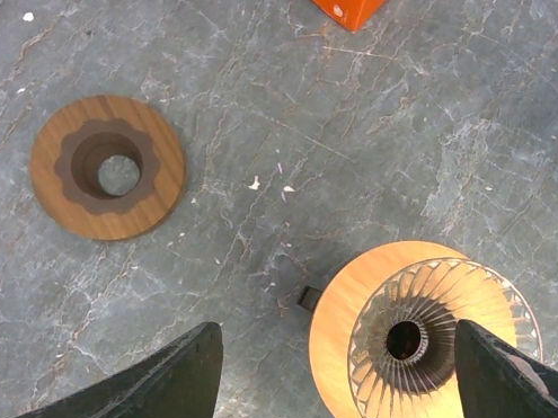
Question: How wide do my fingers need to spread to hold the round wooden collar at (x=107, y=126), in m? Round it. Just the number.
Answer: 0.10

